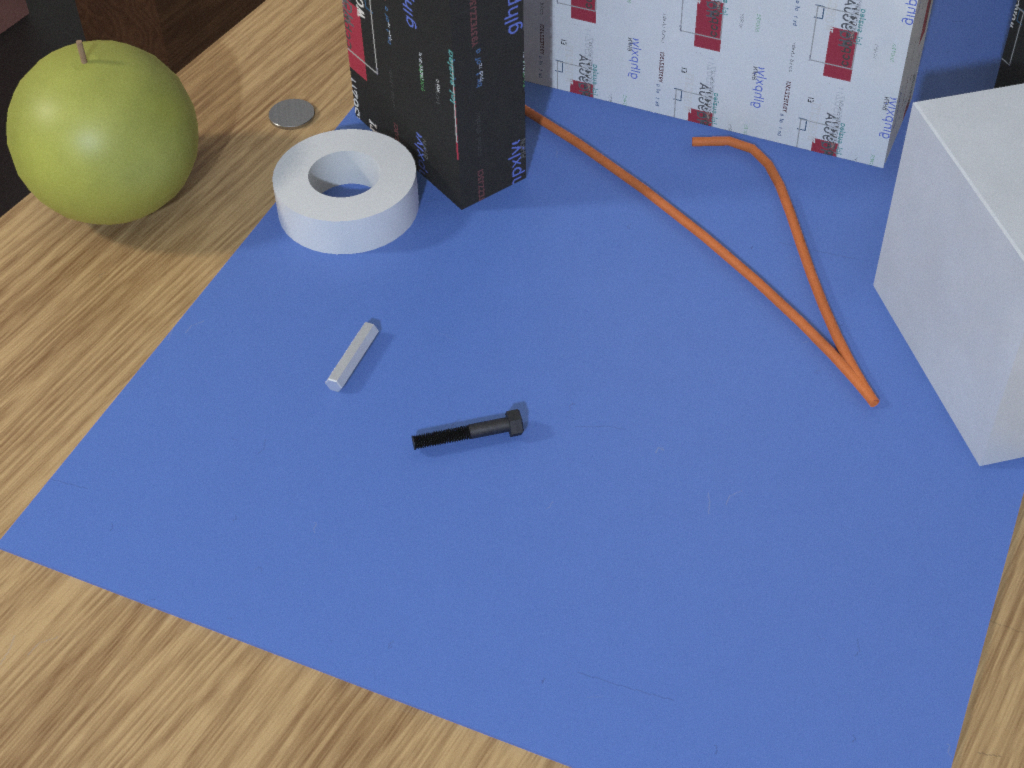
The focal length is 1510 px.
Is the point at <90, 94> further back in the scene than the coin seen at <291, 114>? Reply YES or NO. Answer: NO
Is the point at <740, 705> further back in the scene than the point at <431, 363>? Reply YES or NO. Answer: NO
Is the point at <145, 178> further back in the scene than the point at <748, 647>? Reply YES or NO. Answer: YES
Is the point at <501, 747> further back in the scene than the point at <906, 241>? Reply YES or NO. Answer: NO
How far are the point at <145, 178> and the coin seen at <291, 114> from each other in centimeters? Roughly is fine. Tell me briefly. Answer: Looks like 11 centimetres.
